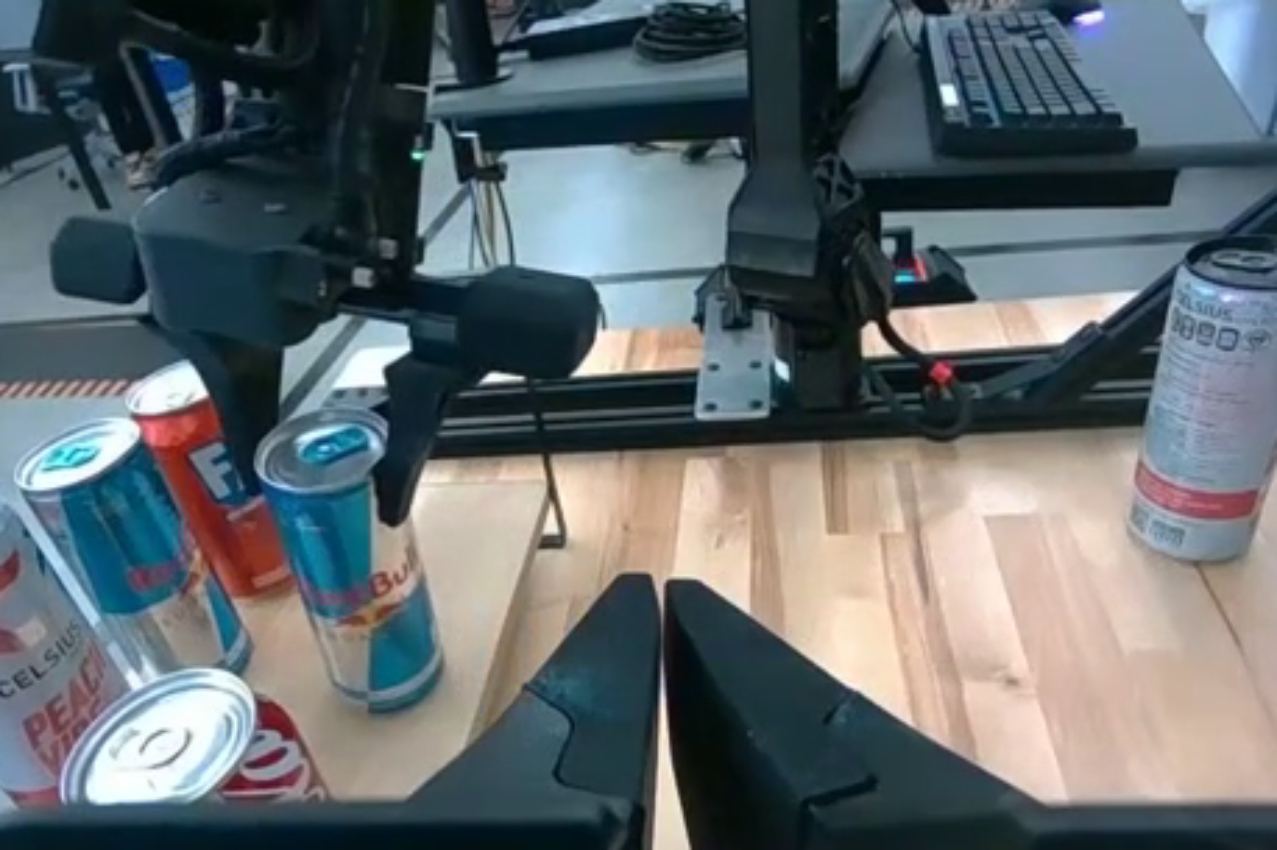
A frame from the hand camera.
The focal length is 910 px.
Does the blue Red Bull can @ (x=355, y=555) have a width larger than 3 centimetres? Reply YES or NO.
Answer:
YES.
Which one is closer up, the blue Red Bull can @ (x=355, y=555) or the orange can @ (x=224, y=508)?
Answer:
blue Red Bull can
